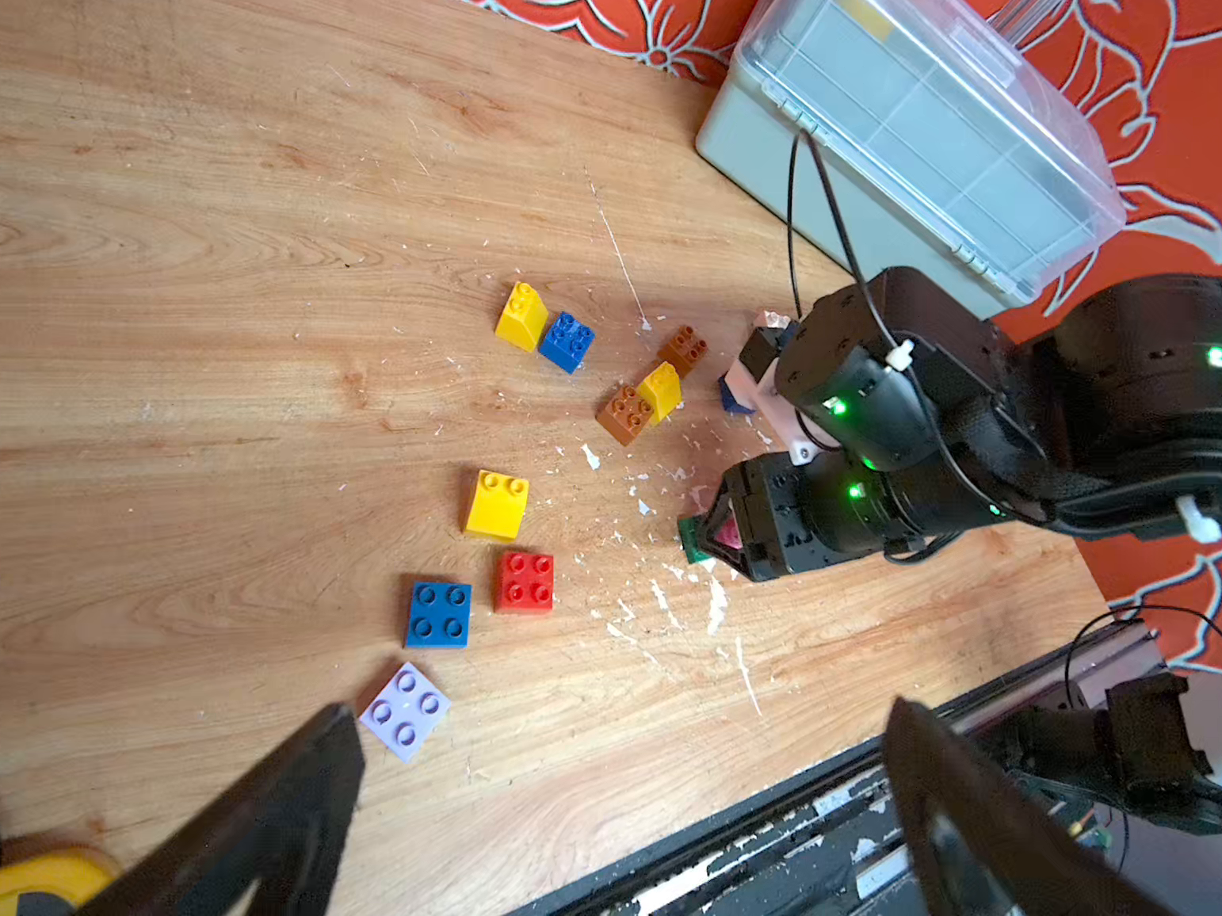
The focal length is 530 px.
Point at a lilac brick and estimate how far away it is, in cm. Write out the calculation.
Location: (406, 710)
Endpoints: (381, 691), (431, 733)
Apparent span = √((431 − 381)² + (733 − 691)²) = 65 px
Real span ≈ 3.3 cm
Depth = focal length × real span / apparent span = 530 × 3.3 / 65 = 26.9 cm
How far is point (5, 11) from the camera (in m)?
0.342
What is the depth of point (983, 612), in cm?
51.4
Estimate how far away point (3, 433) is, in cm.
26.0
